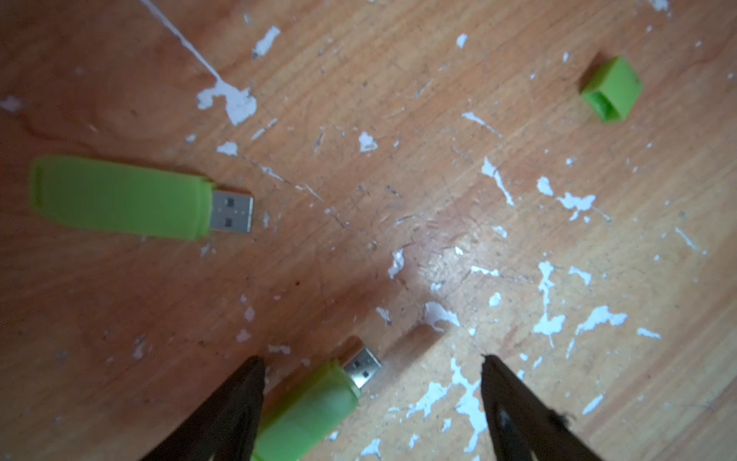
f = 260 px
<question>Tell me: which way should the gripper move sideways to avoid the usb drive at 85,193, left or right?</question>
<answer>Right.</answer>
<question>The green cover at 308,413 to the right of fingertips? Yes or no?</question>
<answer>No.</answer>
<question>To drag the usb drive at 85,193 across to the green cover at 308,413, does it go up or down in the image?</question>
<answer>Down.</answer>
